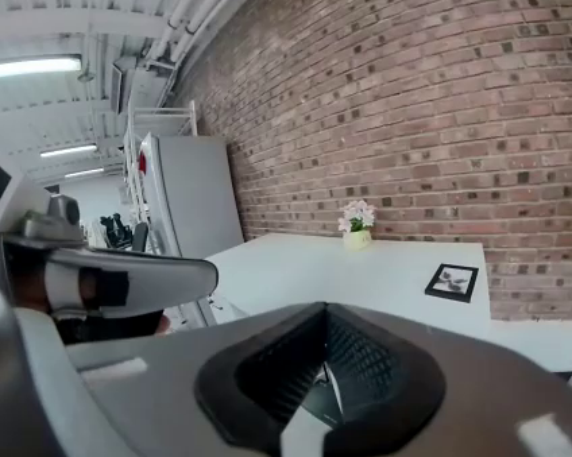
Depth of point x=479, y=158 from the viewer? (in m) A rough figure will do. 0.47 metres
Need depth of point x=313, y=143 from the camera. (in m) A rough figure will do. 0.97 metres
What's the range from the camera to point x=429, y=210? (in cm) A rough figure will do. 66 centimetres
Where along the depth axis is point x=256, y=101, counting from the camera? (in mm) 1187 millimetres
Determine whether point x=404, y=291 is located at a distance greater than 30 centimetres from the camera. yep
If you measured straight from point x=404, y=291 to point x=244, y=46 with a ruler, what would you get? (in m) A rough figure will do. 1.72 metres
